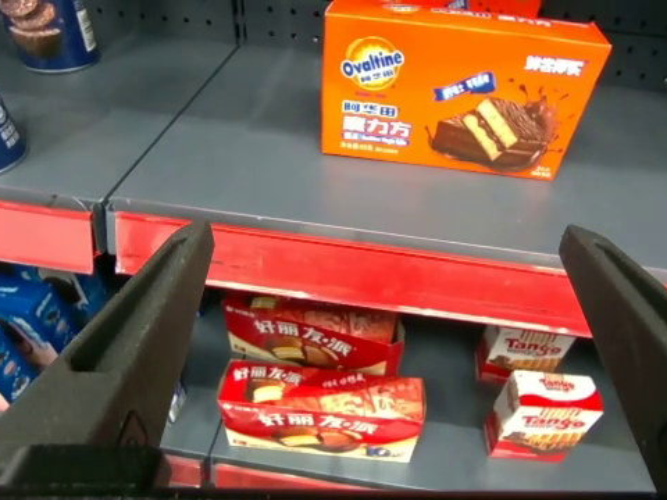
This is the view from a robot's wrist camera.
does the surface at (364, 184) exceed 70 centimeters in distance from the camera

no

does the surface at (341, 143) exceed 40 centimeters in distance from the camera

no

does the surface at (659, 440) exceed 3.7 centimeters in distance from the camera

yes

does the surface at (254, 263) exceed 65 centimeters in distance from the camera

no

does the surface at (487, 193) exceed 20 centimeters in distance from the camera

yes

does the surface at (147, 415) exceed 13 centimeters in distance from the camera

no

